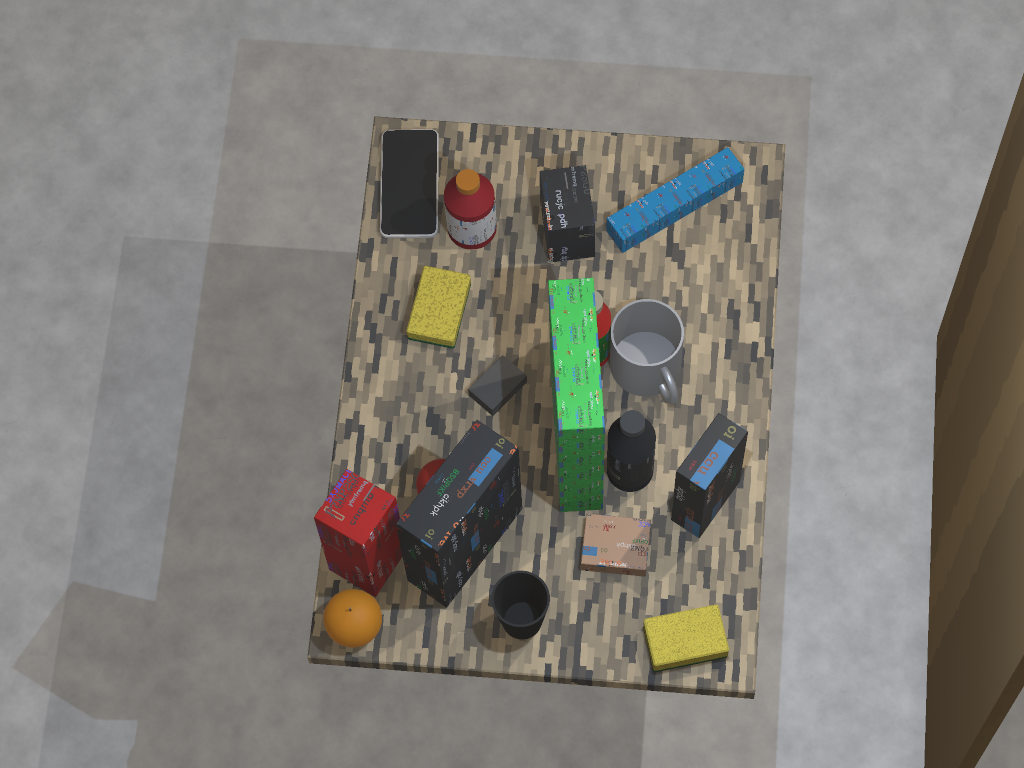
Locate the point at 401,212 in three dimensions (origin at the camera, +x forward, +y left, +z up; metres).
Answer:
(3.344, 0.145, 0.225)

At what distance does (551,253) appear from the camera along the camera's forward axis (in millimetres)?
3294

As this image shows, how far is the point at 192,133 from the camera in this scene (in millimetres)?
4105

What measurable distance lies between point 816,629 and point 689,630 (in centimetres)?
71.4

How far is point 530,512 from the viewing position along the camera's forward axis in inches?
125.66

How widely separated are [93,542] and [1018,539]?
1526 mm

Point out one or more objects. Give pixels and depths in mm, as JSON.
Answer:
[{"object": "box", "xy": [567, 213], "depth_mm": 3239}, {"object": "sponge", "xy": [685, 638], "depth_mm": 3093}]

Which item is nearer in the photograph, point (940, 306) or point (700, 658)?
point (700, 658)

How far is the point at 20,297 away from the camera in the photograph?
13.133ft

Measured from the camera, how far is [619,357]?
317.0 centimetres

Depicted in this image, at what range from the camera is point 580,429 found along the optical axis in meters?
2.928

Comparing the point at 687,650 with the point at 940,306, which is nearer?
the point at 687,650

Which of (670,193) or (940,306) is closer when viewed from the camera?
(670,193)

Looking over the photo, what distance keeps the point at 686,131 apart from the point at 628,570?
3.757 feet

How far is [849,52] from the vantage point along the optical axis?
4.131 metres

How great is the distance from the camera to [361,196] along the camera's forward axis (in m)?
4.055

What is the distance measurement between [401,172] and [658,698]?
90.2 cm

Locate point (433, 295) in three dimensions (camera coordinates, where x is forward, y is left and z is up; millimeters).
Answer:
(3278, 101, 114)
